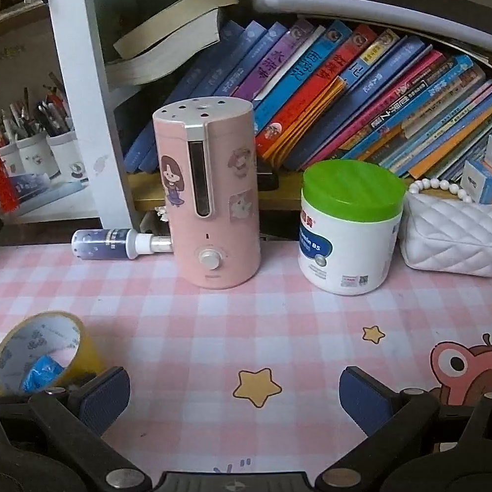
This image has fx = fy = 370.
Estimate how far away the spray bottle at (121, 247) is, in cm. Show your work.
Actual span: about 3.3 cm
Opposite edges: (121, 228), (121, 259)
Span in the image = 259 - 228 = 31 px
Distance from the camera = focal length * actual span / span in the image = 370 * 3.3 / 31 = 39.4 cm
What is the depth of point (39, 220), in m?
0.485
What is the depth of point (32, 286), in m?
0.371
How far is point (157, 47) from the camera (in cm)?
31.3
